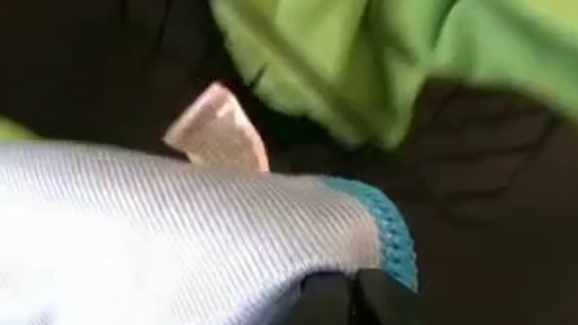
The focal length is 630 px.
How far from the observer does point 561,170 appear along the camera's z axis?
0.437 m

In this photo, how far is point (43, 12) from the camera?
0.328 meters

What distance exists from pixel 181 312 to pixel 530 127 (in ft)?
1.221

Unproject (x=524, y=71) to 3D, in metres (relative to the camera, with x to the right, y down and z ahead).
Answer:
(0.111, -0.043, 0.298)

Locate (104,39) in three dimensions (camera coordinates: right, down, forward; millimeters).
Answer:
(-98, -65, 337)

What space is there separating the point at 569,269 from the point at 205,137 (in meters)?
0.262

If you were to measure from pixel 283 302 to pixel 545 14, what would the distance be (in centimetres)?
21.8

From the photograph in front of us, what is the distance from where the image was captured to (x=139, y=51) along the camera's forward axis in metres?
0.342

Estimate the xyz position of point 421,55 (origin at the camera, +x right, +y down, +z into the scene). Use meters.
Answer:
(0.072, -0.058, 0.343)

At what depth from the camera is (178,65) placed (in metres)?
0.349

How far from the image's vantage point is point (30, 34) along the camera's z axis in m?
0.323

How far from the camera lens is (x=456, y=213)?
0.396m

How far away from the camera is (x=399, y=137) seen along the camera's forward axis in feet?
1.168

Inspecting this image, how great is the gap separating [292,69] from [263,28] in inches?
1.04

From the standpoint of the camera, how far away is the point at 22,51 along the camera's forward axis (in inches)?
12.57

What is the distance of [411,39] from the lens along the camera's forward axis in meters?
0.344
